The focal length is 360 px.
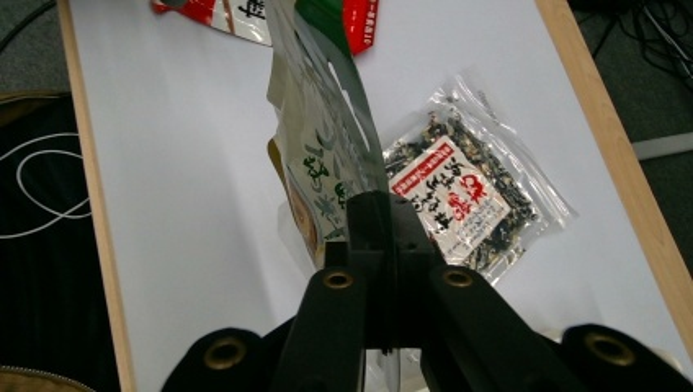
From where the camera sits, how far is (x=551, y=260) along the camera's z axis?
36.1 centimetres

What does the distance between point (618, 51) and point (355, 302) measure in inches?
72.27

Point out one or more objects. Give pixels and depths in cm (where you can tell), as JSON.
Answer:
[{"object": "green packet", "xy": [327, 123]}, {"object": "red label", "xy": [456, 196], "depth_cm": 33.6}]

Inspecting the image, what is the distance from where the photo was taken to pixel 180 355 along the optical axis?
0.273 m

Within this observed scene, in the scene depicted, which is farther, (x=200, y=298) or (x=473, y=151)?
(x=473, y=151)

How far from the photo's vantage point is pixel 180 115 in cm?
31.6

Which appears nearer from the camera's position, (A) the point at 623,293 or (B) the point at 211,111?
(B) the point at 211,111

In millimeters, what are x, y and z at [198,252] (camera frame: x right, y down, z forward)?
(-122, 47, 293)

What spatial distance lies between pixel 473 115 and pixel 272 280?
258 millimetres

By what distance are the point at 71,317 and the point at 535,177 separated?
464 mm

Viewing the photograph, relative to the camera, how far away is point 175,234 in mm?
292

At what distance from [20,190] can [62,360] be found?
0.166 metres

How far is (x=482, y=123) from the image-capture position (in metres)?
0.369

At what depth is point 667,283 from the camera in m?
0.408

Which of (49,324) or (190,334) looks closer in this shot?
(190,334)

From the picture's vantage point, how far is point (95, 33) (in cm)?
31.6

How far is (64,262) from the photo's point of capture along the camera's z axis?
0.330 meters

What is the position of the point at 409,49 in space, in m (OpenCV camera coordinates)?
(0.069, -0.159, 0.384)
